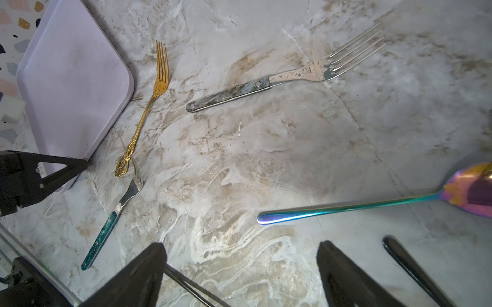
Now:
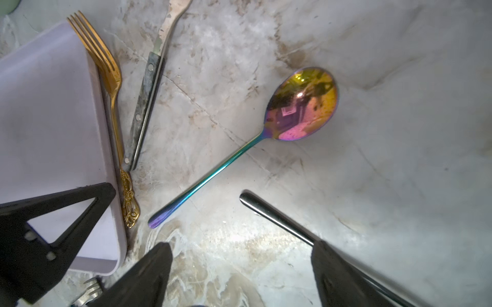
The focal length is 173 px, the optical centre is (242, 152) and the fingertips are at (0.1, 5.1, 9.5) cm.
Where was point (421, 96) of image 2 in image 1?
out of view
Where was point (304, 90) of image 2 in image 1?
out of view
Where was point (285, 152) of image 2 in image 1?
[457, 222]
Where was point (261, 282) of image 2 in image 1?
out of view
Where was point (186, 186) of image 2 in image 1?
[318, 203]
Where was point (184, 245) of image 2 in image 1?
[290, 255]
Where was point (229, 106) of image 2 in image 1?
[404, 152]
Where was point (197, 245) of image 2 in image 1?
[306, 262]
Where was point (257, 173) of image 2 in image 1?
[413, 227]
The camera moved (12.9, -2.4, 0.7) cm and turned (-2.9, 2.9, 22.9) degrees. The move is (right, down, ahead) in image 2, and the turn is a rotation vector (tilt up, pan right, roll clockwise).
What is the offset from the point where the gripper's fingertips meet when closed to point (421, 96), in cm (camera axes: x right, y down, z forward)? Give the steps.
Match in image 1: out of view, so can't triangulate
Depth ~ 10.5 cm
Right of the camera ~ 11.0 cm
Down from the camera ~ -3.2 cm
From the fingertips = (right, down, depth) - fingertips = (11.0, -3.2, 10.5) - (0.1, 5.1, 9.5) = (10.9, -8.3, 1.0) cm
Would closing now pinch that exact spot? no
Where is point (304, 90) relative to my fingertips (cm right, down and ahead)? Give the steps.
Match in image 1: out of view, so can't triangulate
Depth ~ 10.5 cm
Right of the camera ~ 3.8 cm
Down from the camera ~ -3.5 cm
From the fingertips = (right, down, depth) - fingertips = (3.8, -3.5, 10.5) - (0.1, 5.1, 9.5) = (3.7, -8.6, 1.0) cm
Would closing now pinch that exact spot? no
